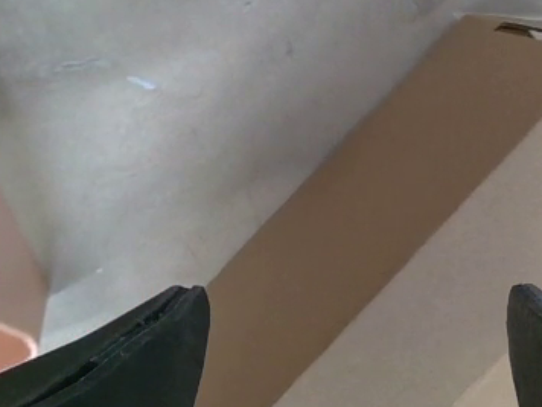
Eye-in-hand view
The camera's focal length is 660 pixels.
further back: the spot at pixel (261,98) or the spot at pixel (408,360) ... spot at pixel (261,98)
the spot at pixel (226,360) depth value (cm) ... 21.7
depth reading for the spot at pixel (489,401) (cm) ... 32.1
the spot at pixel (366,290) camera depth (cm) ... 18.1
